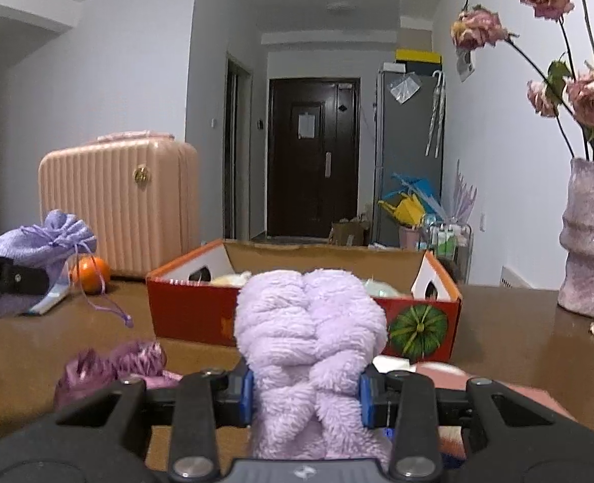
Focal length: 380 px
**What's the distance from my viewpoint to the fluffy lilac towel roll @ 310,336, in metres? Format: JSON**
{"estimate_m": 0.12}

**Work out how far the open red box @ 195,313 is from the fluffy lilac towel roll @ 310,336. [metres] Format: JSON**
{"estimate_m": 0.29}

**Tell me how much more distant the point at 251,200 is than the open red box @ 195,313. [metres] Format: JSON**
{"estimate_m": 4.16}

**Tell me how far into the scene the point at 289,25 sits, measured from the camera. [metres] Format: JSON**
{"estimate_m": 4.14}

**please estimate depth for the point at 461,132
[metres] Format: JSON**
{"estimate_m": 2.30}

